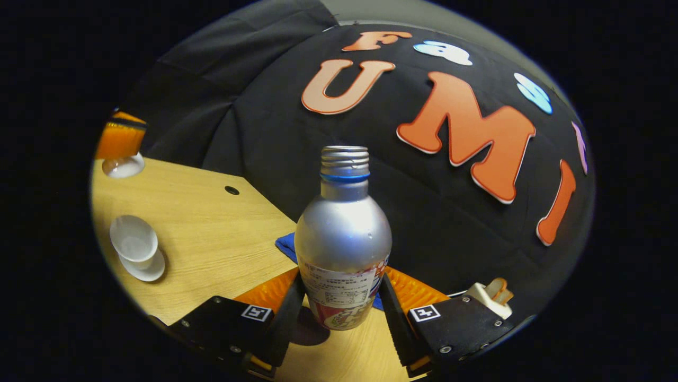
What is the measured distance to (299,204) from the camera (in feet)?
1.595

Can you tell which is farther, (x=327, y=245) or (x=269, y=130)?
(x=269, y=130)

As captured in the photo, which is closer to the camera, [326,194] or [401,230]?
[326,194]

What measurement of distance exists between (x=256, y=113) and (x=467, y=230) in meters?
0.756

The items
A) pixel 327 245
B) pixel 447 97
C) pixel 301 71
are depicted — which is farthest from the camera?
pixel 301 71

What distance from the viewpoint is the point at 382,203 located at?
376 millimetres

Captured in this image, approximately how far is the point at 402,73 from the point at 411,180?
0.360m

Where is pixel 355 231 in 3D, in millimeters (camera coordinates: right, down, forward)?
(7, 19, 78)

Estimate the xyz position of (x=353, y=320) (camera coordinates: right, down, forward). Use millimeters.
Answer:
(10, 113, 100)

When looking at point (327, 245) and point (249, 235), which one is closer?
point (327, 245)

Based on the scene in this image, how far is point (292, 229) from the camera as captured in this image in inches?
16.68

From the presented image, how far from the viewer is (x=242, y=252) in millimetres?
237

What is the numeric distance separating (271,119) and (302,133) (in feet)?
0.494

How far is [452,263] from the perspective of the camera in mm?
308

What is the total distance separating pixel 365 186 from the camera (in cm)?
8.3

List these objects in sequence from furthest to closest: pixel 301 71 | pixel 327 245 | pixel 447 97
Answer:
pixel 301 71 > pixel 447 97 > pixel 327 245

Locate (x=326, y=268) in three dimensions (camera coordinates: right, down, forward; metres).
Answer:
(-0.007, 0.041, 0.077)

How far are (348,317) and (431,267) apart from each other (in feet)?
1.099

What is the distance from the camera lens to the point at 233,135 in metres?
0.533

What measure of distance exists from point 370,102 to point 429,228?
14.82 inches

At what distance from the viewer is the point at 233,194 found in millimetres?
423

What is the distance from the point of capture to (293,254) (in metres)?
0.293

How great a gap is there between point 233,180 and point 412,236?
600 mm
